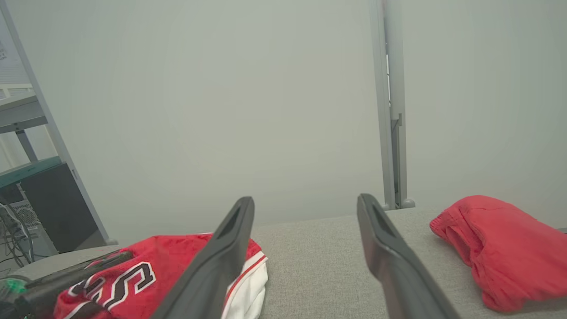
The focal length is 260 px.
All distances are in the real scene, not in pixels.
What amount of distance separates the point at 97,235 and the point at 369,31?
6.075ft

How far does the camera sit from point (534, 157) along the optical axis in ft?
2.056

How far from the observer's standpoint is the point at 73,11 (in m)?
0.708

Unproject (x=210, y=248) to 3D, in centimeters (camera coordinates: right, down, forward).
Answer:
(-2.3, 2.8, 7.9)

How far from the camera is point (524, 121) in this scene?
61.0cm

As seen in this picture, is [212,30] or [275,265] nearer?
[275,265]

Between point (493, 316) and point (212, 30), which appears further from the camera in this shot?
point (212, 30)

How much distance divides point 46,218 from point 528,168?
2029mm

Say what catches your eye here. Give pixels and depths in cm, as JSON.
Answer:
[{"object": "garment", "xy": [141, 274], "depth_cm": 22.0}]

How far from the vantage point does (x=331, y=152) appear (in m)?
0.715

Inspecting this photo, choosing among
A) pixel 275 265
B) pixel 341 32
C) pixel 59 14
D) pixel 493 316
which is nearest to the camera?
pixel 493 316

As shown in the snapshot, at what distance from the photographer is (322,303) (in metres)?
0.268

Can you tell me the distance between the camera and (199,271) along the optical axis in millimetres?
70

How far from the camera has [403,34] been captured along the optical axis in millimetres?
616

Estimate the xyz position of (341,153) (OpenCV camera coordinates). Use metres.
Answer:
(0.163, -0.017, 0.712)

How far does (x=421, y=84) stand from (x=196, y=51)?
1.900ft

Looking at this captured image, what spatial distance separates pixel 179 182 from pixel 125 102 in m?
0.263

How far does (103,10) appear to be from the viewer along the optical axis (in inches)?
27.46
